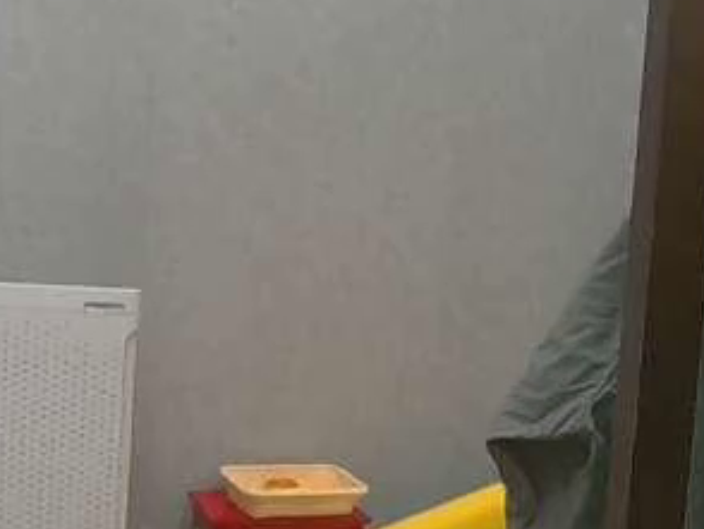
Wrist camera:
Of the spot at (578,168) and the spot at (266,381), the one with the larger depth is the spot at (578,168).
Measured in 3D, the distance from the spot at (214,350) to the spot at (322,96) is 62 cm.
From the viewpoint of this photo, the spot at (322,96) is 216 cm away.
